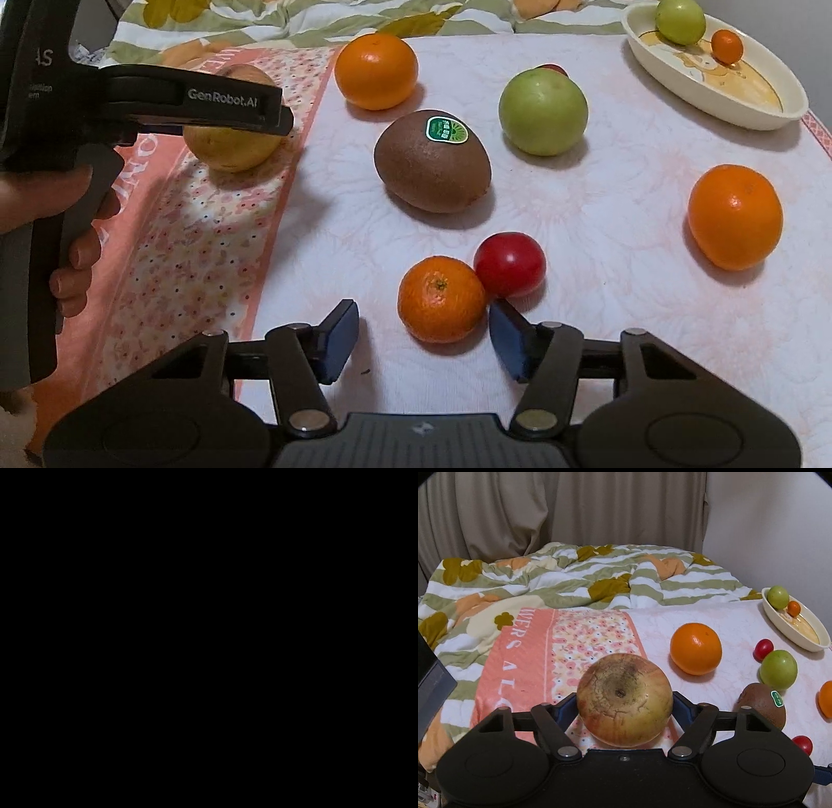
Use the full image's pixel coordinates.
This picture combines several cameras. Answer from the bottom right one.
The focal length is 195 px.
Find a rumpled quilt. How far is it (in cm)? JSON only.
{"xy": [573, 575], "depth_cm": 71.5}
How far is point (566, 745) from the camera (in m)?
0.066
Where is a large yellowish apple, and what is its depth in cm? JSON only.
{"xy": [625, 692], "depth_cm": 11.8}
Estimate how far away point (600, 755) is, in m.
0.061
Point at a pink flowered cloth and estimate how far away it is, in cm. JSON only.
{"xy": [521, 658], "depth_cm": 20.3}
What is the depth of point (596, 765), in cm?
5.6
